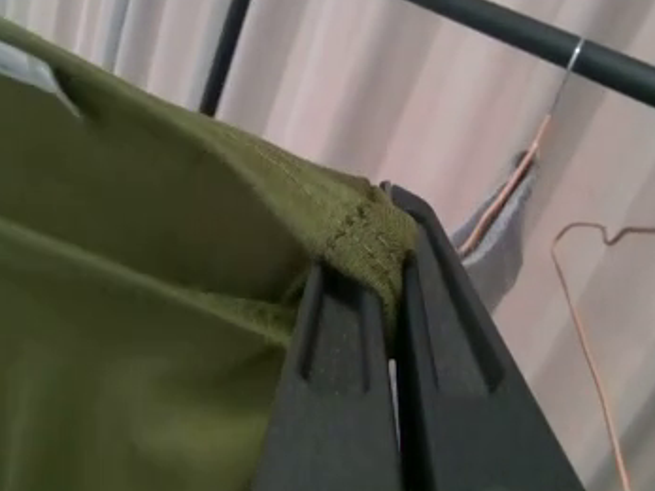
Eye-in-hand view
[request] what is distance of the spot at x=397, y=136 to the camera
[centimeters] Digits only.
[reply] 140.5
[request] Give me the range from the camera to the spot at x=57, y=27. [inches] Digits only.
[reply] 85.8
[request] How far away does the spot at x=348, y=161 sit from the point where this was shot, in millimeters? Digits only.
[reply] 1472
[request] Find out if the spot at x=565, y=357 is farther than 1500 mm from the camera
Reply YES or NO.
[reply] NO
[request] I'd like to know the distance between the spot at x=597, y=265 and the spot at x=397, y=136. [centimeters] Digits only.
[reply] 52.4
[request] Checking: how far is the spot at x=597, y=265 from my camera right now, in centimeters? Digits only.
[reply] 111.3
